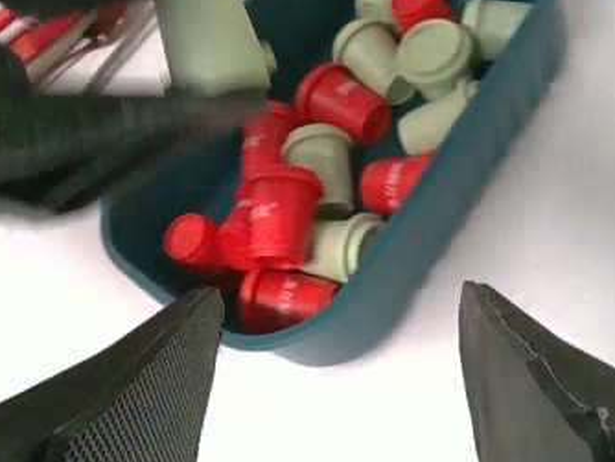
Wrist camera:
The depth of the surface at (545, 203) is 322mm.
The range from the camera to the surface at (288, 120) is 384mm.
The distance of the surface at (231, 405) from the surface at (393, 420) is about 85mm.
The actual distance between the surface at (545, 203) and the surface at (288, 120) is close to 141mm.
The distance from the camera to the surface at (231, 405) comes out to 352mm.
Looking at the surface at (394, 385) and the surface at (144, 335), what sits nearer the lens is the surface at (144, 335).
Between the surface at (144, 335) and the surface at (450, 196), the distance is 211mm.
